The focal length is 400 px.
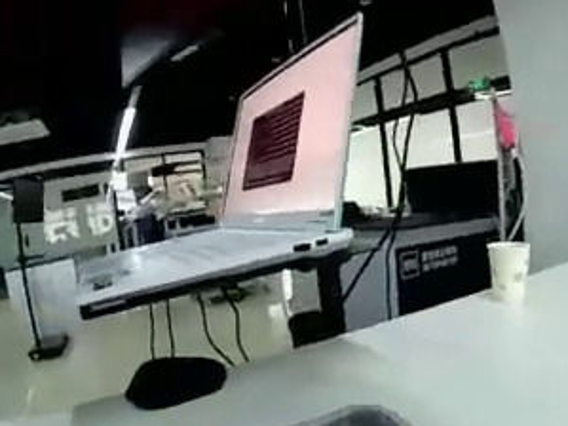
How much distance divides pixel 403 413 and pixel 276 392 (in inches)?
5.75

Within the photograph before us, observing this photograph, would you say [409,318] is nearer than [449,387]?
No

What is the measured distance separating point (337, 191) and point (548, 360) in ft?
0.756

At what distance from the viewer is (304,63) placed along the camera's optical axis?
41.4 cm

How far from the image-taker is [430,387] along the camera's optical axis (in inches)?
11.00

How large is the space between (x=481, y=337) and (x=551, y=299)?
0.109 meters

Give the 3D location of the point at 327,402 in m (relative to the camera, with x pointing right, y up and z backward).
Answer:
(0.036, -0.159, -0.311)

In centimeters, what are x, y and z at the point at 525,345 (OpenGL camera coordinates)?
(20.8, -10.6, -28.7)

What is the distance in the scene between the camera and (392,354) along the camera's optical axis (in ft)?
1.199

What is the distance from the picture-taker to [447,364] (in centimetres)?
30.6

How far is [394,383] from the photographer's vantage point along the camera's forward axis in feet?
1.009

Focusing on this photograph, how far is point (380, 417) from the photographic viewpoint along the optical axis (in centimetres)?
25.9

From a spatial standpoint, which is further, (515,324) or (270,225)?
(270,225)

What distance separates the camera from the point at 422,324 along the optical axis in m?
0.420

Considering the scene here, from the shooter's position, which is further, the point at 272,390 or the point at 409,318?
the point at 409,318

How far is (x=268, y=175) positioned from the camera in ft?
1.615

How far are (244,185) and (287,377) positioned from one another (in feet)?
0.929

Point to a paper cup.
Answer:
[508,269]
